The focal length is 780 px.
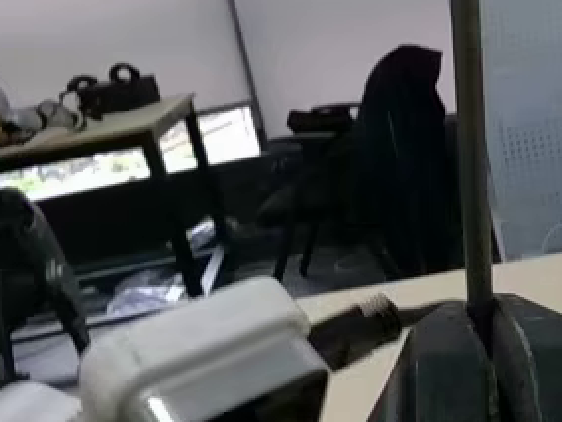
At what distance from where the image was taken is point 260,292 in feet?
0.532

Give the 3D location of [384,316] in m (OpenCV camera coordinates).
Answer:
(0.025, 0.025, 0.186)

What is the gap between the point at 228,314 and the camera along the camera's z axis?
0.156m

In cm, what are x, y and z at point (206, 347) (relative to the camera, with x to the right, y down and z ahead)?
(-1.3, 2.6, 14.8)

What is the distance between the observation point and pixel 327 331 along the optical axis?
17.3cm

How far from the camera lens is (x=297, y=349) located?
155mm

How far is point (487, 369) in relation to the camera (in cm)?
7.5

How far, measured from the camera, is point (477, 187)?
0.100 meters

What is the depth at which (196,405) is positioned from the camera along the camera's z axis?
14.2 centimetres

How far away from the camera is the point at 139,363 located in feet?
0.474

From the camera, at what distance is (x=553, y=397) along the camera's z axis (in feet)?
0.222

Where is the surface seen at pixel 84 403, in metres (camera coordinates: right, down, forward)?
(-0.037, 0.037, 0.153)
